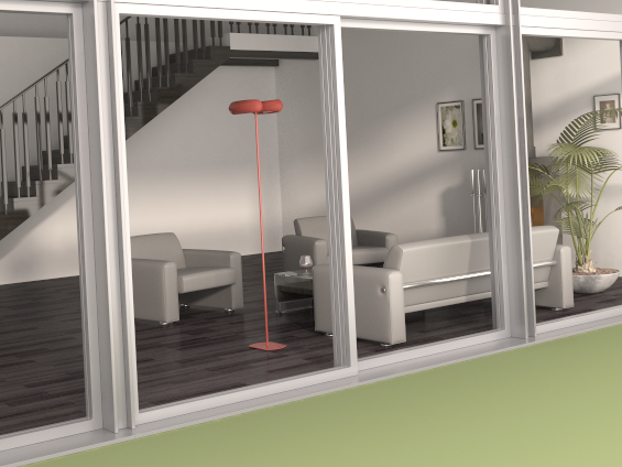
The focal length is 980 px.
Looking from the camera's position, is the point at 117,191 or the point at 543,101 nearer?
the point at 117,191

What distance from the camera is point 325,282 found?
742 centimetres

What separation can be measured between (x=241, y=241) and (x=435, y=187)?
10.4 feet

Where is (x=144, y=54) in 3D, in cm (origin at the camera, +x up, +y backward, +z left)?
(237, -1270, 220)

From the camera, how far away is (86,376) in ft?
16.5

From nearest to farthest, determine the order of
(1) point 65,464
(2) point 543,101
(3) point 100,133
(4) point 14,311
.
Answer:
1. (1) point 65,464
2. (3) point 100,133
3. (4) point 14,311
4. (2) point 543,101

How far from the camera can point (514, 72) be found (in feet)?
22.9

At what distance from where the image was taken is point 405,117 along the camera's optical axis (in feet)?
40.1

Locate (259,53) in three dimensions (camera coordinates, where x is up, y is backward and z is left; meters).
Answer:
(2.37, -12.70, 0.68)

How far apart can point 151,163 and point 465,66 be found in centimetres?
427

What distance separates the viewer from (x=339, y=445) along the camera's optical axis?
4738 millimetres

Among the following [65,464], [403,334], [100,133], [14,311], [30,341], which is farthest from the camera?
[14,311]

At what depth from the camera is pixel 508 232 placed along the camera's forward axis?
7077mm

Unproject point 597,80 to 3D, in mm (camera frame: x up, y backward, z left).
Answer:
(1564, -10166, -2906)

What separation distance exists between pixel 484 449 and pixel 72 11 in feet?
9.57

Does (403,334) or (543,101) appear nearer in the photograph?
(403,334)

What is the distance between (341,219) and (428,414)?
1344mm

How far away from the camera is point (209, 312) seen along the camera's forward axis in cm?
887

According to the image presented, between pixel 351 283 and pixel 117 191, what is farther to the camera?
pixel 351 283

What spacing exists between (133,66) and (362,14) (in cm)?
713

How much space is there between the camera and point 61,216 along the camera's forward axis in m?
12.0

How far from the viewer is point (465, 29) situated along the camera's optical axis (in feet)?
22.2

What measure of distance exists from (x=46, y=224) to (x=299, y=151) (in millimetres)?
3827
